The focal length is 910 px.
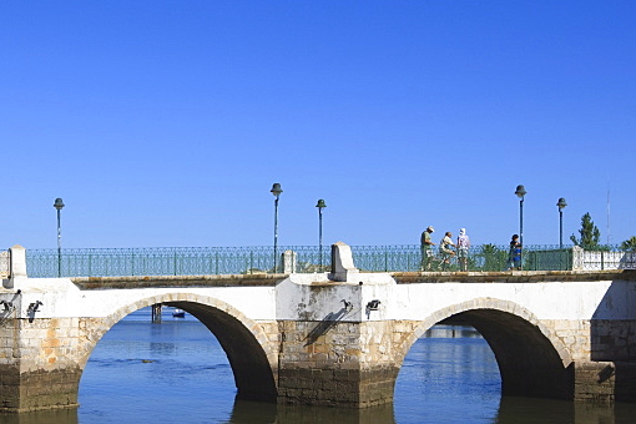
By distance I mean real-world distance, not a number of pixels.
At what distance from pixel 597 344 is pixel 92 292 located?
600 inches

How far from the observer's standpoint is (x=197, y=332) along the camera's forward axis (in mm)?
60868

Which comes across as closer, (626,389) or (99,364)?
(626,389)

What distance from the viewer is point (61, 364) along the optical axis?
2332 centimetres

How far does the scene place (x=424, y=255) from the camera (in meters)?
27.6

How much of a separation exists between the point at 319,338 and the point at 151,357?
19.5 metres

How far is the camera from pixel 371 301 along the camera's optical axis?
80.9 feet

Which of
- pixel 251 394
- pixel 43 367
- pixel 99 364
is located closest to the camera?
pixel 43 367

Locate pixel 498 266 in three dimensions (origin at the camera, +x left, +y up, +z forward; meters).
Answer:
(-5.39, -1.68, 28.41)

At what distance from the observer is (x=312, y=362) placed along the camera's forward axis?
25.3 meters

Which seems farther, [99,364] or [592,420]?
[99,364]

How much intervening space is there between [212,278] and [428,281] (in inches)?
249

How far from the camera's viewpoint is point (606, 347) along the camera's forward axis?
28.6m

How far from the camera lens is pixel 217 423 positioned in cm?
2360

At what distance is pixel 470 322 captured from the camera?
3122 cm

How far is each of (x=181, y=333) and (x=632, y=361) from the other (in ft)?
120

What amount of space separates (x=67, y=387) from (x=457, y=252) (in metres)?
12.2

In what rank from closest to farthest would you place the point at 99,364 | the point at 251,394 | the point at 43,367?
the point at 43,367 → the point at 251,394 → the point at 99,364

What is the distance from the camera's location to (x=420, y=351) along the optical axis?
47.7 meters

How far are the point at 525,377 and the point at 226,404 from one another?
10102 millimetres

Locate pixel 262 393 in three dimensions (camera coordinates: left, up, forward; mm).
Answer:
(1636, -5378, 26781)

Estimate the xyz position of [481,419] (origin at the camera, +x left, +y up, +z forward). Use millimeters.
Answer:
(-4504, -5762, 25615)

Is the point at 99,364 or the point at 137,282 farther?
the point at 99,364
